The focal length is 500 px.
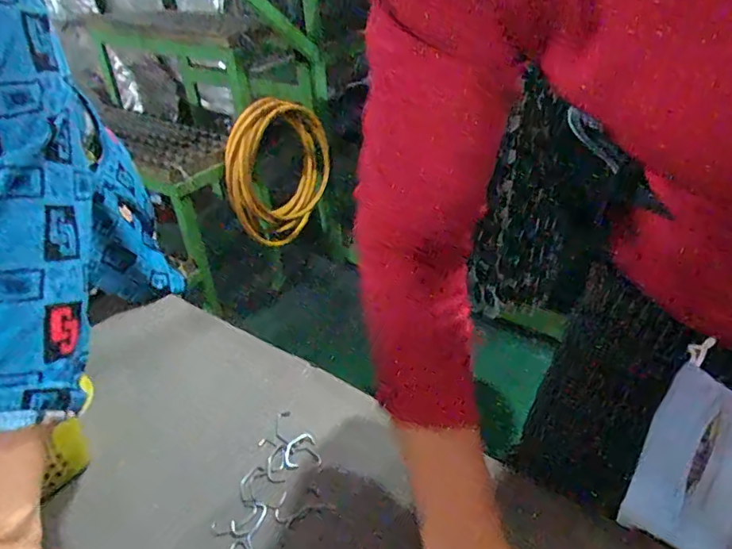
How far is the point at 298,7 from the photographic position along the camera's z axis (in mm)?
1385

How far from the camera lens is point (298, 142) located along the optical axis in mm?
1486

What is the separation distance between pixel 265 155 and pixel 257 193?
11.0 cm

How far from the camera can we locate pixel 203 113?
2.052m

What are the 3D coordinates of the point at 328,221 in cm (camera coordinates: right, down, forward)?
(-12.5, -17.4, 165.5)

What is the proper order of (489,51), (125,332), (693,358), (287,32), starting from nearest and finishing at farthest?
(693,358), (125,332), (489,51), (287,32)

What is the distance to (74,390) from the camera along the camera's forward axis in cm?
33.0

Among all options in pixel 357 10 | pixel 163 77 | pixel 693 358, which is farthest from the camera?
pixel 163 77

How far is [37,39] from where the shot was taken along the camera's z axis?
318 mm

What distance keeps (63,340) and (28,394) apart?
0.123 feet

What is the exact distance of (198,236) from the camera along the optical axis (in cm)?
133.7

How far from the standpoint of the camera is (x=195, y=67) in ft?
6.734

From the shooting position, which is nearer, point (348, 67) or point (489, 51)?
point (489, 51)

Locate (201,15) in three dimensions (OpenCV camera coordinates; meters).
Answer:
(-0.637, -1.002, 1.937)

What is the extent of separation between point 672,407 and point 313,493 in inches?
10.88

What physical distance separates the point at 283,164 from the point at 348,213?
32.0 cm

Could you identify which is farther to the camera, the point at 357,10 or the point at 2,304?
the point at 357,10

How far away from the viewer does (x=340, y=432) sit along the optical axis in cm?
45.5

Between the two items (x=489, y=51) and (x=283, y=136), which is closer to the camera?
(x=489, y=51)

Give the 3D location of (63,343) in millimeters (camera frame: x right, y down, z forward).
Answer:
(-197, 45, 326)

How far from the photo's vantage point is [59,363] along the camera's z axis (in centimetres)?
32.3

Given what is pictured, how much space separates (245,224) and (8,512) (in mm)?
1176

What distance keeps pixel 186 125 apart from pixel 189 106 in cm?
7.5
